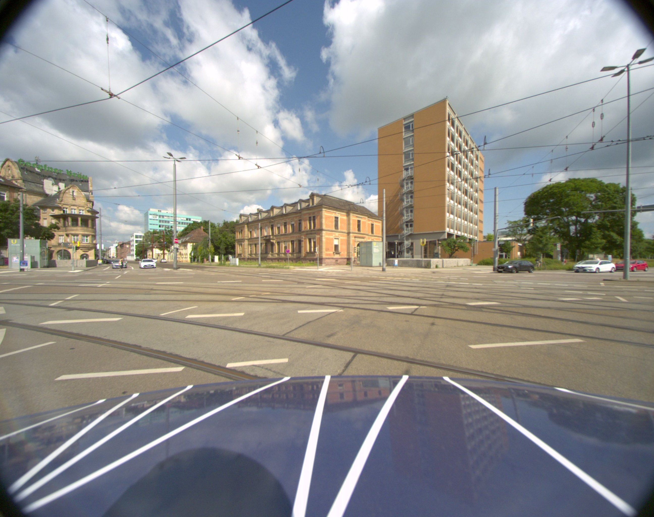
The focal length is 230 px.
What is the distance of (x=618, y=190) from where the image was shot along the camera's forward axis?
45.8m

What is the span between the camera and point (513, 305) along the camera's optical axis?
8.56 m

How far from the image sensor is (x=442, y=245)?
1997 inches

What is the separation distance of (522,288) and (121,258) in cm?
3745

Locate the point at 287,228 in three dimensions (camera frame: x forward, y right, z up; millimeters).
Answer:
(51051, -9194, 7257)

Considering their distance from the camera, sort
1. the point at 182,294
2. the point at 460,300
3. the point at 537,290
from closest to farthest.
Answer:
the point at 460,300
the point at 182,294
the point at 537,290

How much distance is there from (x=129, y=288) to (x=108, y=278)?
8.95 m

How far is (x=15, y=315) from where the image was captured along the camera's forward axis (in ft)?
22.6

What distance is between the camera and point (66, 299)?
31.2 ft

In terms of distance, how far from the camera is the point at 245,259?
62.2 m

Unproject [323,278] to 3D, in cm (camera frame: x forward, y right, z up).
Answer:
(1779, -40, -138)

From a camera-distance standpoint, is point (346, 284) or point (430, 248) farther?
point (430, 248)

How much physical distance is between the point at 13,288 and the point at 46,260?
3645 cm

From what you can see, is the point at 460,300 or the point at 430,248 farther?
the point at 430,248

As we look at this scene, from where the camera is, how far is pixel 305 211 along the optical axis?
146 ft

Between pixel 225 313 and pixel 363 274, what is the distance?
18908 millimetres

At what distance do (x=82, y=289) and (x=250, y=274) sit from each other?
11527 millimetres

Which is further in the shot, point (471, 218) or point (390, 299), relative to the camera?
point (471, 218)

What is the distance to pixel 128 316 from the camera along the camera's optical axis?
264 inches

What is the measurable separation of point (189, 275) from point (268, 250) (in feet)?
119

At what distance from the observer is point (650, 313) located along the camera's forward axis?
7.31 m

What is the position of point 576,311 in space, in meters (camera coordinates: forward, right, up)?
(7.59, 8.20, -1.65)

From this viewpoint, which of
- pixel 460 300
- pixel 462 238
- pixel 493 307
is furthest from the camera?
pixel 462 238
